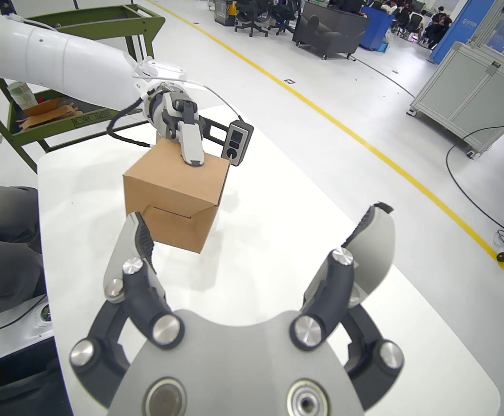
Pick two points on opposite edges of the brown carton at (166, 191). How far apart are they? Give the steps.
Actual span ≈ 8.4 cm
Endpoints: (123, 177), (217, 209)
Span in pixels = sqrt((217 - 123)^2 + (209 - 177)^2) = 99 px
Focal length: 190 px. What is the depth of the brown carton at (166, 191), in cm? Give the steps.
Distance from the camera = focal length * actual span / span in pixels = 190 * 8.4 / 99 = 16.1 cm
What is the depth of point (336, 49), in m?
2.404
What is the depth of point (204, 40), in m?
2.299
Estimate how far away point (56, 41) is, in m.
0.224
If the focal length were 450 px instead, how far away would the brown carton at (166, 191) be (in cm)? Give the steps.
Distance from the camera = focal length * actual span / span in pixels = 450 * 8.4 / 99 = 38.2 cm
